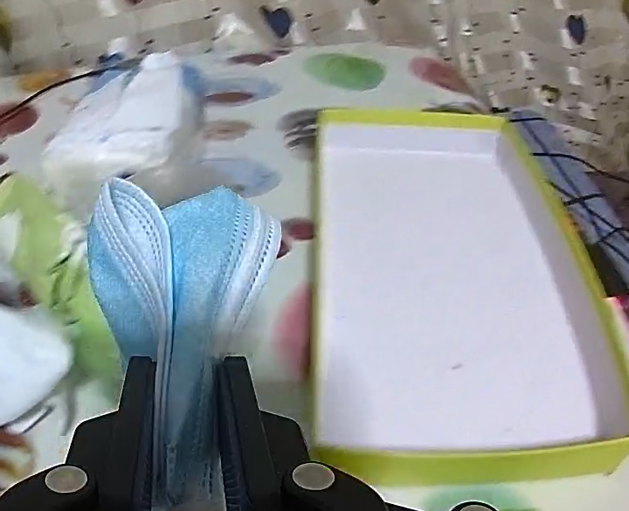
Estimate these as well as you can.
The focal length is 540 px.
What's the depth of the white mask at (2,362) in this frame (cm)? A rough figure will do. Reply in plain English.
About 19 cm.
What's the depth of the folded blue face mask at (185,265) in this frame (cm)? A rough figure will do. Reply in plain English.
About 12 cm.
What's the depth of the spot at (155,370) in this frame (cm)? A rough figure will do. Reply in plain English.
About 11 cm.
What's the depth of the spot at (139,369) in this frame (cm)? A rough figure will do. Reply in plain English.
About 10 cm.
